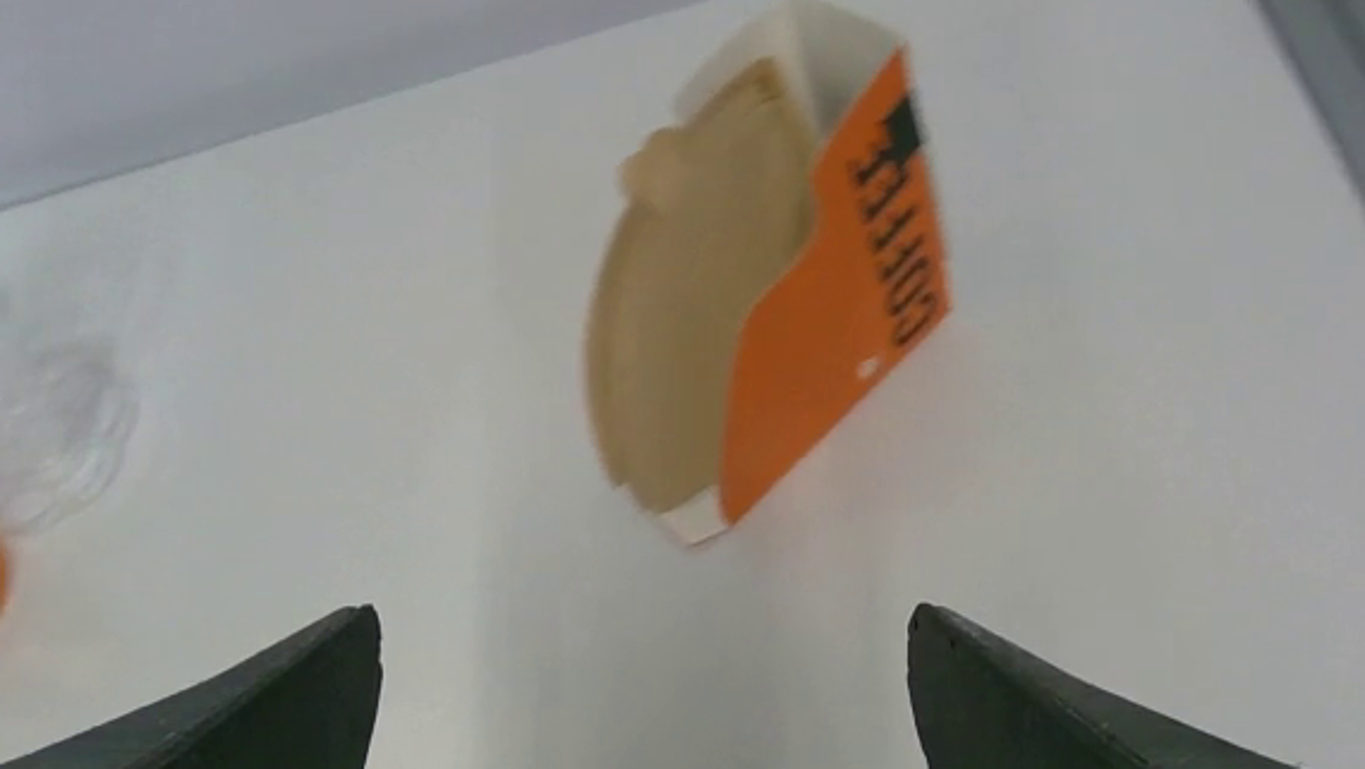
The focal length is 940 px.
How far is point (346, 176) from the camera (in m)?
0.523
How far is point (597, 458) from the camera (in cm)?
39.5
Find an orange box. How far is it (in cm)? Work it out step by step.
Location: (736, 226)
Endpoints: (593, 420), (913, 104)
Size in pixels = √((913 - 593)² + (420 - 104)²) = 450 px
True size ≈ 15.5 cm
Distance from the camera = focal length · true size / size in pixels = 940 · 15.5 / 450 = 32.4 cm
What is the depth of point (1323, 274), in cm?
34.3
